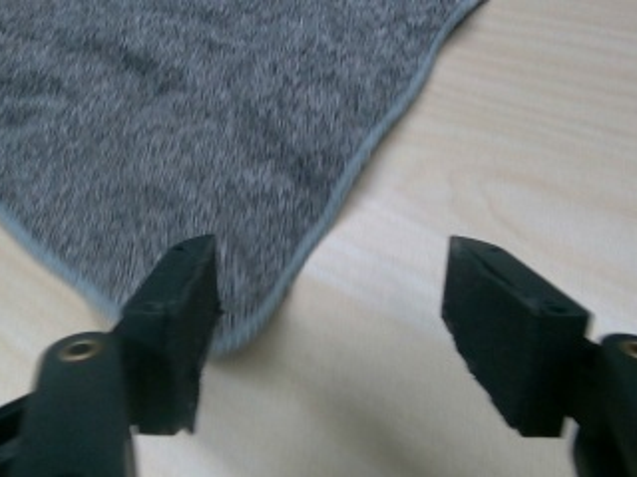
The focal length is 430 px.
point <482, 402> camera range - 14 cm
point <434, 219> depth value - 17 cm
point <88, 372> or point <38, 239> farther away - point <38, 239>
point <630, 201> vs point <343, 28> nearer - point <630, 201>
